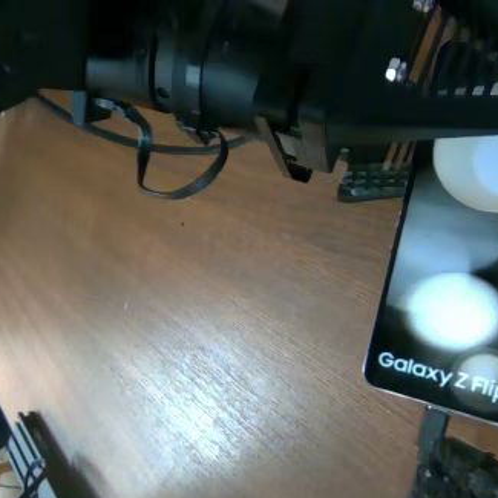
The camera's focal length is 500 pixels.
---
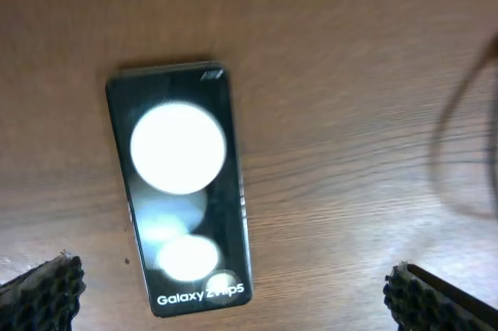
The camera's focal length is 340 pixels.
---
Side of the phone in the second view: left.
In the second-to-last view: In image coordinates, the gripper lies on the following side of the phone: left.
